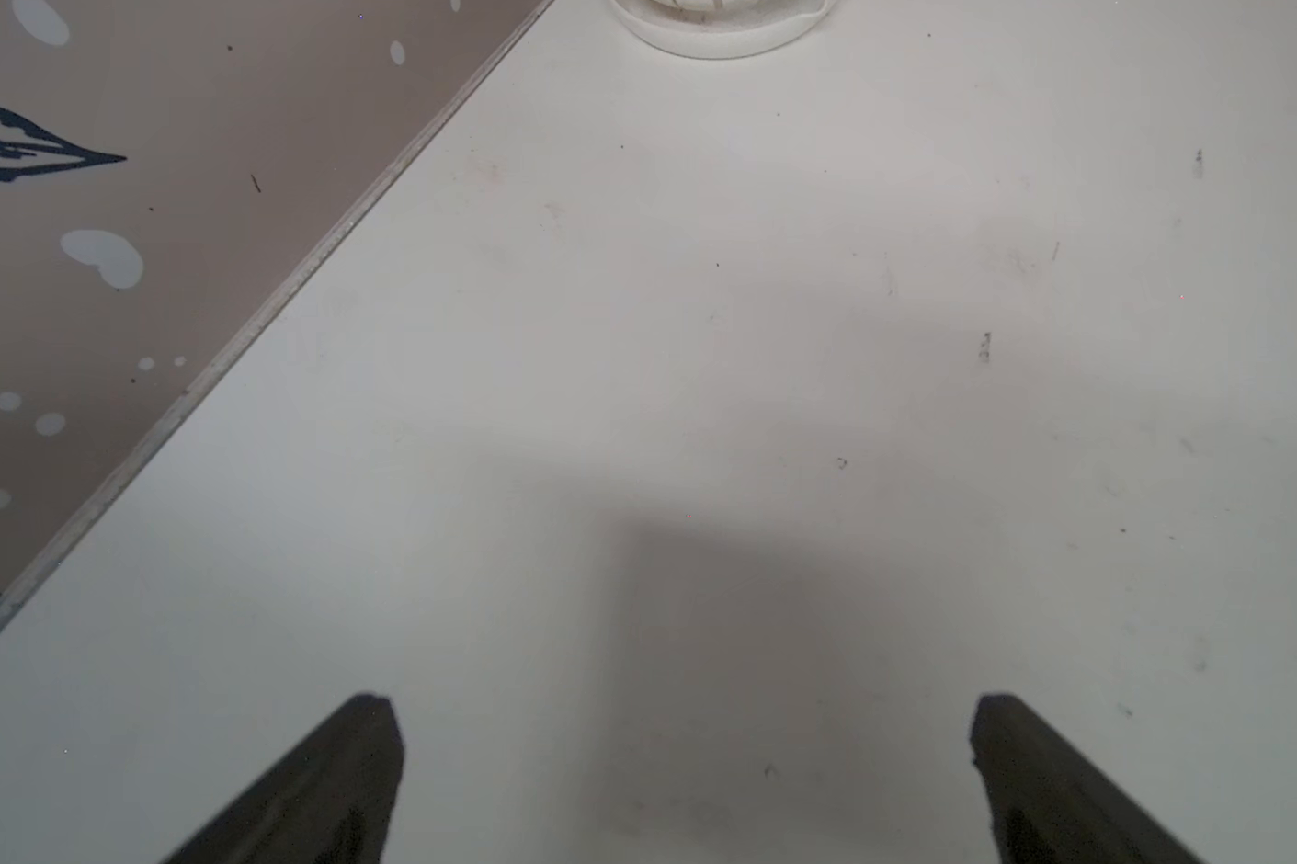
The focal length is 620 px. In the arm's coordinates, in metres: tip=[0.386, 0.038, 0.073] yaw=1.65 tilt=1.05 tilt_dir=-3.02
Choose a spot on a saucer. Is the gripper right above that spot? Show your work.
Saucer: pixel (714, 39)
Where the gripper would land: (711, 753)
Offset right in the image: about 0.009 m
Offset up in the image: about 0.253 m
Image right, in the arm's axes = (cos(yaw), sin(yaw)) = (cos(1.65), sin(1.65)) = (-0.079, 0.997)
Image up, in the arm's axes = (-sin(yaw), cos(yaw)) = (-0.997, -0.079)
Move = offset right * image right + offset up * image up = 0.009 * (-0.079, 0.997) + 0.253 * (-0.997, -0.079) = (-0.253, -0.011) m
Target = tip + move = (0.386, 0.038) + (-0.253, -0.011) = (0.133, 0.027) m
Length of the move = sqrt((-0.253)^2 + (-0.011)^2) = 0.253 m
Lined up (within 0.02 m)? 0.253 >= 0.02, so no
